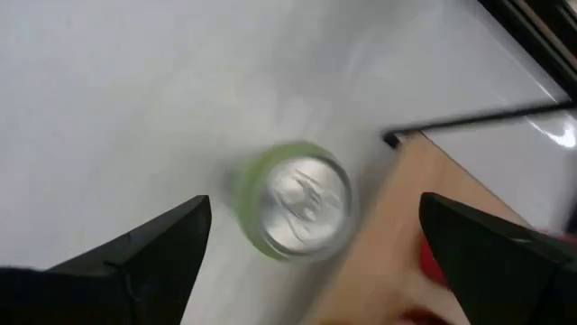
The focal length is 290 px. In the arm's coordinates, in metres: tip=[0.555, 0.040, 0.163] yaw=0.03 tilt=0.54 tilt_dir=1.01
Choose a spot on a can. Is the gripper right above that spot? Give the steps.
Can: pixel (293, 192)
Where the gripper would land: (283, 206)
Gap right in the picture ≈ 0.005 m
Gap up in the picture ≈ 0.007 m
Picture right, in the arm's axes = (cos(yaw), sin(yaw)) = (cos(0.03), sin(0.03)) = (1.000, 0.030)
Picture up, in the arm's axes = (-sin(yaw), cos(yaw)) = (-0.030, 1.000)
Move = gap right × picture right + gap up × picture up = 0.005 × (1.000, 0.030) + 0.007 × (-0.030, 1.000) = (0.005, 0.007) m
Goal = tip + move = (0.555, 0.040) + (0.005, 0.007) = (0.560, 0.047) m
Distance to move = √(0.005² + 0.007²) = 0.009 m
Lined up (within 0.02 m)? 0.009 < 0.02, so yes
